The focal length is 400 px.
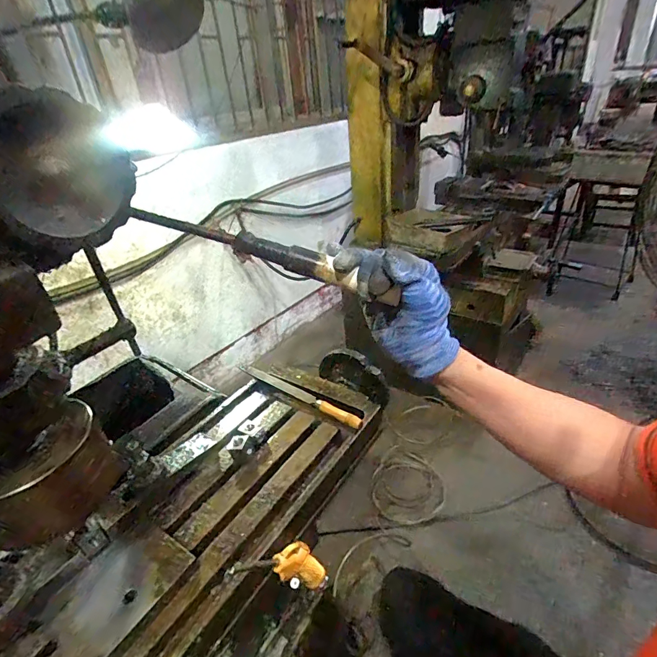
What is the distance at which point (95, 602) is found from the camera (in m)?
0.417

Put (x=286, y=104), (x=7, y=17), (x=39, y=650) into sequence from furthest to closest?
(x=286, y=104) → (x=7, y=17) → (x=39, y=650)

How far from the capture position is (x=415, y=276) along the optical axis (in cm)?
30.9

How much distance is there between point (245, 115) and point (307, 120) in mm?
660

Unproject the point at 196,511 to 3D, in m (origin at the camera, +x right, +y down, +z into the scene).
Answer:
(-0.170, 0.235, 0.517)

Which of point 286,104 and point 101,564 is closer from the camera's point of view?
point 101,564

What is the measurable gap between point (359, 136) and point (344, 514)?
145.7cm

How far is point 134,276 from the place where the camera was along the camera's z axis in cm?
161.8

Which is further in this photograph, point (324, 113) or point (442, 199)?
point (324, 113)

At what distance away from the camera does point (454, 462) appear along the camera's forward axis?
5.038 ft

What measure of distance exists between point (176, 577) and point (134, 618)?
0.159 feet

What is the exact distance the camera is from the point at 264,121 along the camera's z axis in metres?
1.988

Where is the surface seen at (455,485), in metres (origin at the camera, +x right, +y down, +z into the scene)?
(0.472, 0.580, 1.487)

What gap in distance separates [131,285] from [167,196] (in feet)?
1.773

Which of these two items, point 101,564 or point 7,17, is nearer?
point 101,564

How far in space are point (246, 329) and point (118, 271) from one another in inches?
30.63

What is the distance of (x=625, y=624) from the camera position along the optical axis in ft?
3.700

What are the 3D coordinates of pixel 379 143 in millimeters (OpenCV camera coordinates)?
(203, -735, 1594)

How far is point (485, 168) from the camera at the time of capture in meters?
1.421

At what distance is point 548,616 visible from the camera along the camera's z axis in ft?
3.909

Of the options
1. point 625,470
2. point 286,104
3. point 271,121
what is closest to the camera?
point 625,470

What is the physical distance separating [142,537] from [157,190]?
5.758 feet

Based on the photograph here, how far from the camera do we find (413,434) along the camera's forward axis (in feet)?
5.490
